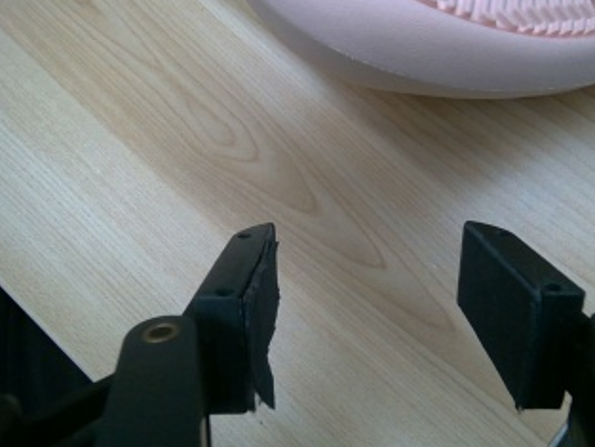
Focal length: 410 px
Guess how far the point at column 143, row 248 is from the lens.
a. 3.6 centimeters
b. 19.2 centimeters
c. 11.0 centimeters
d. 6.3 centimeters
b
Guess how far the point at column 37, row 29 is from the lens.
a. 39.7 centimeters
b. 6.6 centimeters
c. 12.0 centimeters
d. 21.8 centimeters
d
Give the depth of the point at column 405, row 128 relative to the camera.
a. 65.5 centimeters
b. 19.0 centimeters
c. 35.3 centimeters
b
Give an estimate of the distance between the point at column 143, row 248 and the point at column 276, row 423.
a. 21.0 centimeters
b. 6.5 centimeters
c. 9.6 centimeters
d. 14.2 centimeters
c
